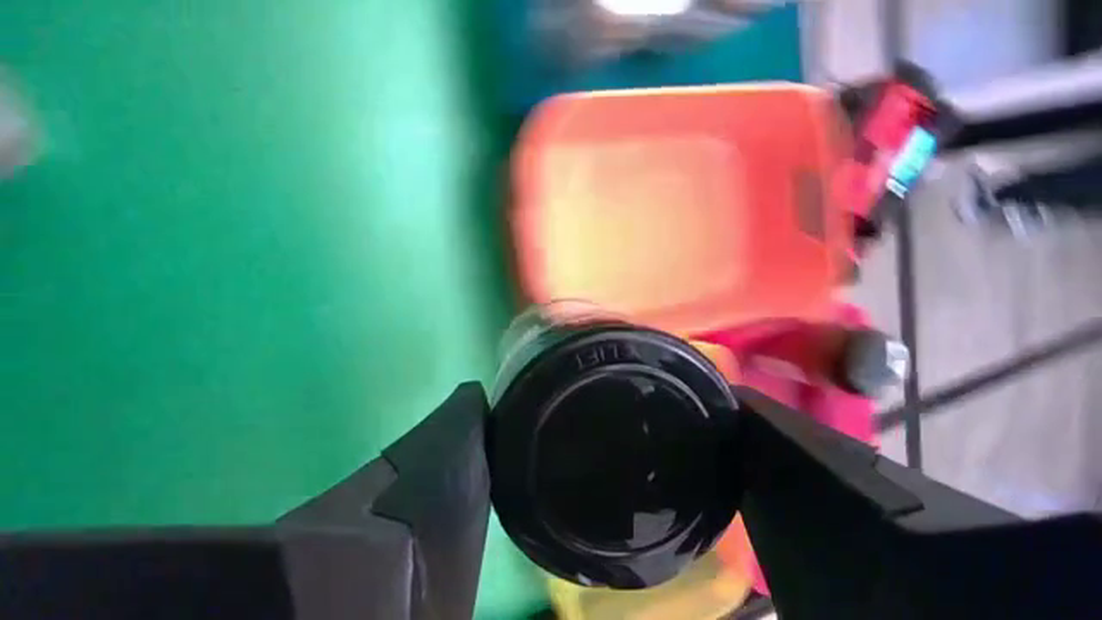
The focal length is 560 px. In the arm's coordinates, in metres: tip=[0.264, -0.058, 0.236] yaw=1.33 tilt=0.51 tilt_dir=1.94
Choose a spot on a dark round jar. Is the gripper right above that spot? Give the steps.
Dark round jar: pixel (615, 464)
Where the gripper would land: (614, 408)
Gap right in the image ≈ -0.009 m
Gap up in the image ≈ -0.004 m
Image right, in the arm's axes = (cos(yaw), sin(yaw)) = (cos(1.33), sin(1.33)) = (0.238, 0.971)
Image up, in the arm's axes = (-sin(yaw), cos(yaw)) = (-0.971, 0.238)
Move = gap right × image right + gap up × image up = -0.009 × (0.238, 0.971) + (-0.004) × (-0.971, 0.238) = (0.002, -0.010) m
Target = tip + move = (0.264, -0.058) + (0.002, -0.010) = (0.266, -0.068) m
Distance to move = √(0.002² + (-0.010)²) = 0.010 m
Lined up (within 0.02 m)? 0.010 < 0.02, so yes
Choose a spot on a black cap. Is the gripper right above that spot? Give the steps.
Black cap: pixel (515, 465)
Where the gripper would land: (614, 408)
Gap right in the image ≈ -0.024 m
Gap up in the image ≈ -0.005 m
Image right, in the arm's axes = (cos(yaw), sin(yaw)) = (cos(1.33), sin(1.33)) = (0.238, 0.971)
Image up, in the arm's axes = (-sin(yaw), cos(yaw)) = (-0.971, 0.238)
Move = gap right × image right + gap up × image up = -0.024 × (0.238, 0.971) + (-0.005) × (-0.971, 0.238) = (-0.001, -0.024) m
Target = tip + move = (0.264, -0.058) + (-0.001, -0.024) = (0.263, -0.082) m
Distance to move = √((-0.001)² + (-0.024)²) = 0.024 m
Lined up (within 0.02 m)? 0.024 ≥ 0.02, so no
